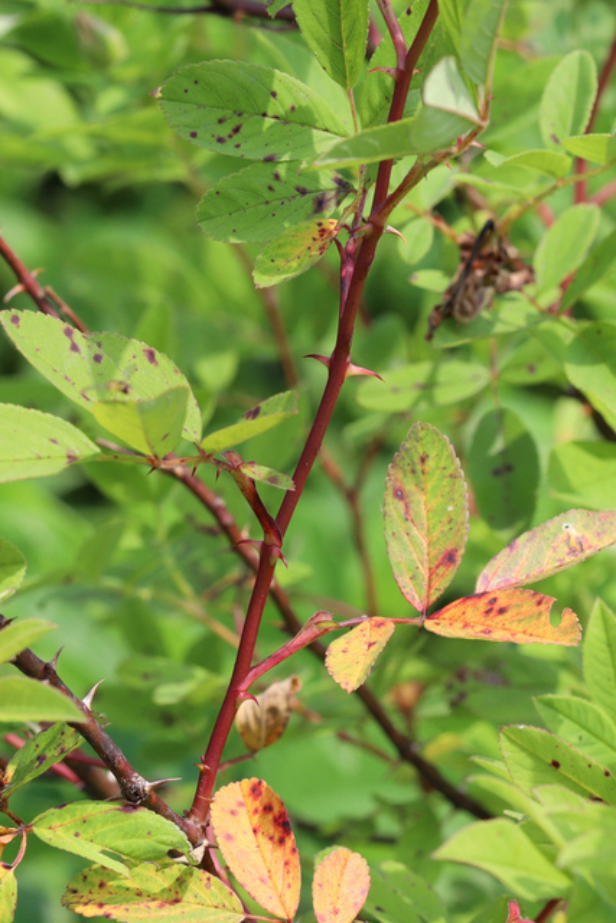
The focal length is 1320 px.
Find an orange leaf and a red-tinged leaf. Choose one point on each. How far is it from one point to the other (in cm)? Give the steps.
Orange leaf: at (505, 619), depth ≈ 22.0 cm
Red-tinged leaf: at (424, 515), depth ≈ 23.4 cm
Difference across the image ≈ 2.1 cm
Depth difference = 23.4 - 22.0 = 1.4 cm
Distance = √(difference across the image² + depth difference²) = √(2.1² + 1.4²) = 2.5 cm
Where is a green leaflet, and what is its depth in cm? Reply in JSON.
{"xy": [248, 111], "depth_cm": 23.6}
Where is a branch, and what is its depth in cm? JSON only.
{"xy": [320, 651], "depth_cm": 31.5}
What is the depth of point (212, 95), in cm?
23.6
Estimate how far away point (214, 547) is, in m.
0.364
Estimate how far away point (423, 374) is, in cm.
33.4
